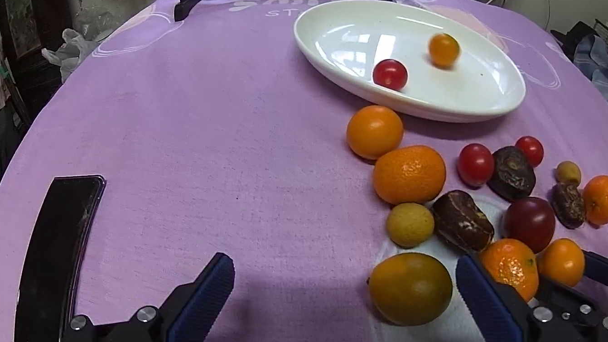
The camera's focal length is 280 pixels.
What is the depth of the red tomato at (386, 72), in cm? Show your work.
True size ≈ 3.0 cm
Opposite edges: (373, 68), (407, 79)
Apparent size = √((407 − 373)² + (79 − 68)²) = 36 px
Depth = focal length × true size / apparent size = 280 × 3.0 / 36 = 23.3 cm
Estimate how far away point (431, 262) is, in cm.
12.4
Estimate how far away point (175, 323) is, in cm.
6.3
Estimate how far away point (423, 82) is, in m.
0.26
